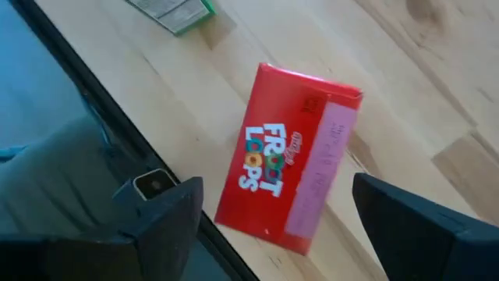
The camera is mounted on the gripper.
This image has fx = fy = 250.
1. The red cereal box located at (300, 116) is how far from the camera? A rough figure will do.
About 10 cm.
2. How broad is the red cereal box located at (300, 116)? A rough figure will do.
About 4 cm.
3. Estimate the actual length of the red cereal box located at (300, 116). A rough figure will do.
About 7 cm.
